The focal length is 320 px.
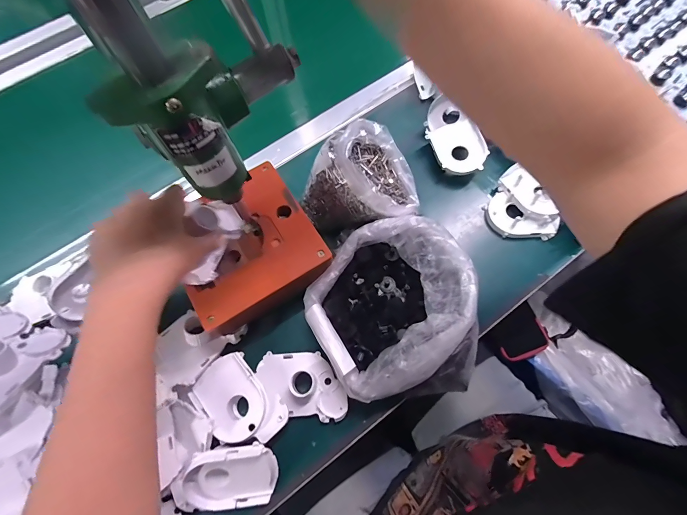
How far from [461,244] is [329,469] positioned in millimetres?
377

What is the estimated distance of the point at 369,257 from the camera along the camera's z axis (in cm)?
40.3

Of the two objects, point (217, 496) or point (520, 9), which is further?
point (217, 496)

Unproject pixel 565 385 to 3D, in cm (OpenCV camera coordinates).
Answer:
(34.0, 19.7, 49.9)

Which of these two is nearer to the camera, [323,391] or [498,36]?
[498,36]

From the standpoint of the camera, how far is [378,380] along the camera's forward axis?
317mm

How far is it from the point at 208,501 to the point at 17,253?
1.67 metres

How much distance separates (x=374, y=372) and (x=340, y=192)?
19.9cm

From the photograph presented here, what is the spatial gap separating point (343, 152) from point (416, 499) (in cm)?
38.5

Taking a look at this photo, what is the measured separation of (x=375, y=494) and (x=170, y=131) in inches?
20.33

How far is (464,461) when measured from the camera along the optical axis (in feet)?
1.06

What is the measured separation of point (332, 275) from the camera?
1.191 feet

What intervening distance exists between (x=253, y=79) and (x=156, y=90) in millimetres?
77

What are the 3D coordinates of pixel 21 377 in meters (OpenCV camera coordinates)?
(-0.298, 0.112, 0.301)

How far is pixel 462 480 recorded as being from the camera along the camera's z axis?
0.31 meters

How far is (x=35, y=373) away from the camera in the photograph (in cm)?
30.7

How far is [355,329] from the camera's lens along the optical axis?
1.205 feet

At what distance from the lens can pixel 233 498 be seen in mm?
324

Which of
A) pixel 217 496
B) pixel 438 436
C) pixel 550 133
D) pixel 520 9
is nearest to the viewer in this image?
pixel 520 9

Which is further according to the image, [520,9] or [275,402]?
[275,402]

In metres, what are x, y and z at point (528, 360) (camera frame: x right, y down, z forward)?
(0.298, 0.165, 0.523)

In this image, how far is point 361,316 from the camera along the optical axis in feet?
1.22

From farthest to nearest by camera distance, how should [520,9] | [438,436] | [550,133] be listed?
[438,436] → [550,133] → [520,9]
